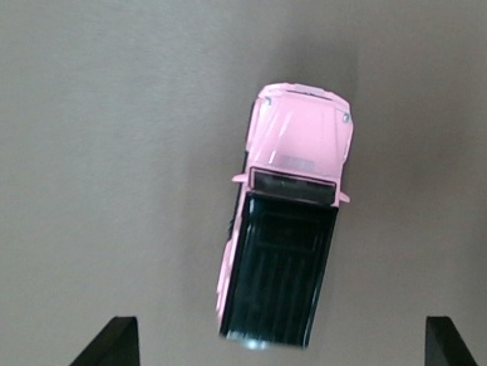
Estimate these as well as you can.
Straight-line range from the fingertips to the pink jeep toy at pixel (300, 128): 0.095 m.
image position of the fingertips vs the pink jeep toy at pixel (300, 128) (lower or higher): Lower.
